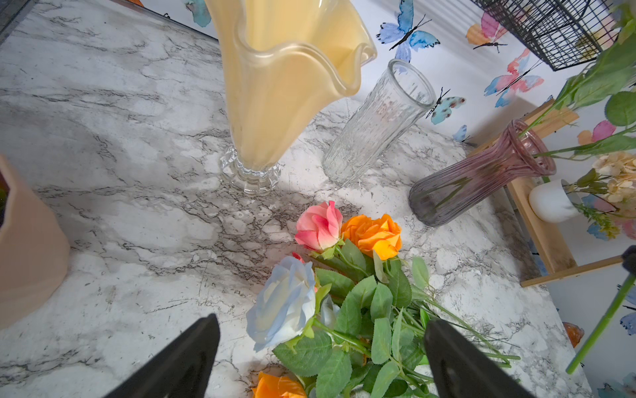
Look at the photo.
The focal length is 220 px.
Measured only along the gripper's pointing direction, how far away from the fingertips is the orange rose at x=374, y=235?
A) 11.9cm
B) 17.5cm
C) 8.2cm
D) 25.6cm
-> B) 17.5cm
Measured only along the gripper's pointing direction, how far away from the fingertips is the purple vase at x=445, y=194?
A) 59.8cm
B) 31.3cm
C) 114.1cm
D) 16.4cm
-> B) 31.3cm
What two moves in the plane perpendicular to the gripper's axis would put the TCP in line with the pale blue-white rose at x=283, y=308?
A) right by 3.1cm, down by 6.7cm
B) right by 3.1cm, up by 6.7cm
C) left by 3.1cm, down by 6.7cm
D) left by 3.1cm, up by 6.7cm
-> C) left by 3.1cm, down by 6.7cm
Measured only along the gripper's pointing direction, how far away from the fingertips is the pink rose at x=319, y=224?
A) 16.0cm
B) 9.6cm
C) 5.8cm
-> A) 16.0cm
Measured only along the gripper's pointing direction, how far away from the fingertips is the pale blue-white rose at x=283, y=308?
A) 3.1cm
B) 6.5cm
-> B) 6.5cm
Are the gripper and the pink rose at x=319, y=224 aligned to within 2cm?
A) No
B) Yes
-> A) No
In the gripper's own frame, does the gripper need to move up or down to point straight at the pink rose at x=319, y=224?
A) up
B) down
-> B) down
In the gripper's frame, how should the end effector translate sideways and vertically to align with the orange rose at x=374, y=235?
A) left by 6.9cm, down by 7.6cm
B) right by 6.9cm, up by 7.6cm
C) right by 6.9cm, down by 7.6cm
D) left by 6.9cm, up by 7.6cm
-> C) right by 6.9cm, down by 7.6cm
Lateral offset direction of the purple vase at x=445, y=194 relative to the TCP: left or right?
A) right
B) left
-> A) right
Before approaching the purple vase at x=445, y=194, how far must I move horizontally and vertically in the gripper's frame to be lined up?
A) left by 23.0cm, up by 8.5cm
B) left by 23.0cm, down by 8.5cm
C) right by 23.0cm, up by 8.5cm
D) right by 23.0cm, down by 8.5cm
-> D) right by 23.0cm, down by 8.5cm
